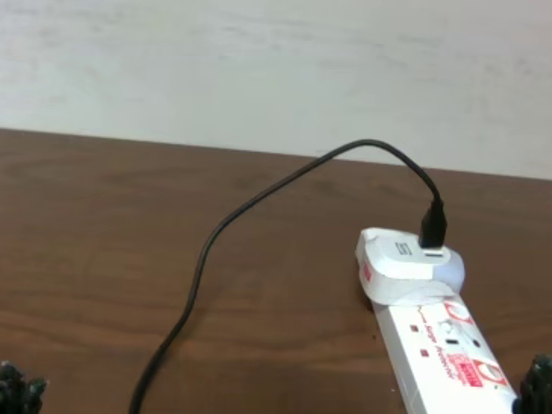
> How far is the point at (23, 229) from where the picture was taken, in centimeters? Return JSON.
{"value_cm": 41.4}
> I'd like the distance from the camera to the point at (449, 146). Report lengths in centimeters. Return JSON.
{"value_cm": 63.0}
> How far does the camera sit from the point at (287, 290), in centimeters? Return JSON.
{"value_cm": 38.3}
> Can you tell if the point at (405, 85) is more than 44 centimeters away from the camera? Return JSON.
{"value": true}
